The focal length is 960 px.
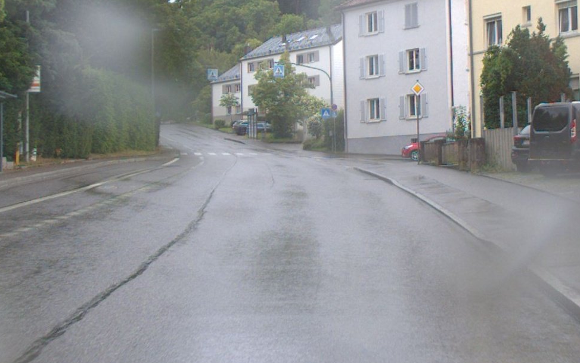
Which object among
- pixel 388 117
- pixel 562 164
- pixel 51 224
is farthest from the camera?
pixel 388 117

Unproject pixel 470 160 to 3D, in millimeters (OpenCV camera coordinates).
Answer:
(5770, -635, 30637)

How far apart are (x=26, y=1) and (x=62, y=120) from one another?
8.06 metres

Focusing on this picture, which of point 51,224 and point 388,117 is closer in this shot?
point 51,224

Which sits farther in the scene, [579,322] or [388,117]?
[388,117]

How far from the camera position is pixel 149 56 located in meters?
66.6

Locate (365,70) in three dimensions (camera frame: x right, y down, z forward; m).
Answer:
(5.01, -7.06, 63.66)

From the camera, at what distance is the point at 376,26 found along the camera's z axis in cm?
6323

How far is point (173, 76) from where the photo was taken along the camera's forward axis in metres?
68.5

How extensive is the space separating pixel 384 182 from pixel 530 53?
28.6 ft

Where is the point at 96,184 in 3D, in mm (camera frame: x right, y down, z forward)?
(-5325, 47, 26863)

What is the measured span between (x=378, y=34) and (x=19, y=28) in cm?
3155

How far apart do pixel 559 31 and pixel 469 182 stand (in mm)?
14332

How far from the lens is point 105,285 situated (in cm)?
946

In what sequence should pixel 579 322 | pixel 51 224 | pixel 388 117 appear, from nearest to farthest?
pixel 579 322 → pixel 51 224 → pixel 388 117

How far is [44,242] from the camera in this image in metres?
13.0

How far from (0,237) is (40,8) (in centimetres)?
2273

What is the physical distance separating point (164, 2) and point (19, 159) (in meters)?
35.1

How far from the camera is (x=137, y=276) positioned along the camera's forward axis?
999 centimetres

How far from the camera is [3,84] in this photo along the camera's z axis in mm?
32263

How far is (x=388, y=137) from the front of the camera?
62.2 meters

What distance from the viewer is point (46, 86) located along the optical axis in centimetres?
3705

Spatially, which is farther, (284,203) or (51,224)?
(284,203)
